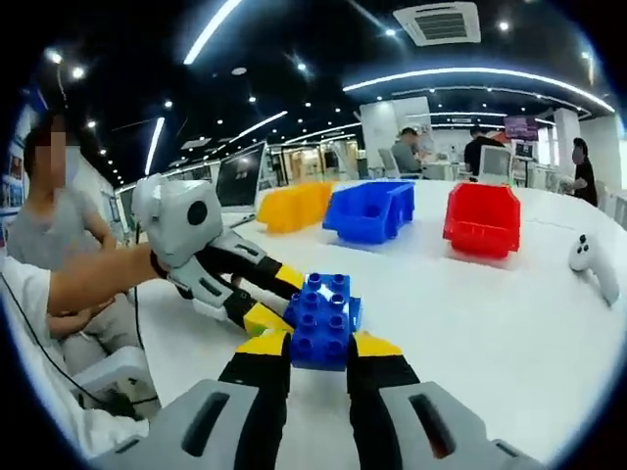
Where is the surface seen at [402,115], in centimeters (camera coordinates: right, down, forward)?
(165.0, -238.9, 330.5)

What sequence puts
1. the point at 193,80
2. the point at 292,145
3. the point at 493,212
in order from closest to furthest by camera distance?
the point at 493,212
the point at 193,80
the point at 292,145

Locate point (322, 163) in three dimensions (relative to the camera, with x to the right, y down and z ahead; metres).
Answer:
(0.110, -1.734, 4.659)

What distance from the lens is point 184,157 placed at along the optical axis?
14.739 ft

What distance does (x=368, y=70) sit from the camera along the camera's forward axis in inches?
106.11

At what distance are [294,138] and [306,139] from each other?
301mm

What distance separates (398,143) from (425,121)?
5.345 feet

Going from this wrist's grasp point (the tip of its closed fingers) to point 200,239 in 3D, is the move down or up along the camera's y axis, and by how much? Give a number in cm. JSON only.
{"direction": "up", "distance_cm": 5.3}

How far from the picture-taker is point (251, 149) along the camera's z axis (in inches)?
26.38

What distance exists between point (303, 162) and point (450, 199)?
474.7 centimetres

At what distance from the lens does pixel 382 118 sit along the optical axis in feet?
14.05

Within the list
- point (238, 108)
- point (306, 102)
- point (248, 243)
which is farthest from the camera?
point (306, 102)

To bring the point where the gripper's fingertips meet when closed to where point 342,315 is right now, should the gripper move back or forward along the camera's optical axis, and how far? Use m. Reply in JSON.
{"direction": "back", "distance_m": 0.020}

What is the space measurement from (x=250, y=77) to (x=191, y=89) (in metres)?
1.00

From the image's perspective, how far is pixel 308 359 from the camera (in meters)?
0.09

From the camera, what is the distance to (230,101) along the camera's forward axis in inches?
122.02

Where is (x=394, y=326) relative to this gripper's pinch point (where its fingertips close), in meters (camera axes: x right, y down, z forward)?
(0.054, 0.022, 0.030)

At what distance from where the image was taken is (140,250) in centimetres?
19.0

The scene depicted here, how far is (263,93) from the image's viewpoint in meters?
3.17

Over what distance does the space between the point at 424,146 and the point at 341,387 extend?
13.377 ft

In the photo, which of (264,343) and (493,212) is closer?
(264,343)

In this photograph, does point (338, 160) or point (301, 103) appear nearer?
point (301, 103)

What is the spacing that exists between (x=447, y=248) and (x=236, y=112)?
4.76m

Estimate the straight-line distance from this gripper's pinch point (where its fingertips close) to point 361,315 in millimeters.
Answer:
59

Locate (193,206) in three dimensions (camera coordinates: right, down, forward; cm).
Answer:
(-10.4, -2.5, 14.8)

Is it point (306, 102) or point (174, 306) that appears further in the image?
point (306, 102)

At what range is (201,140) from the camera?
4.25 metres
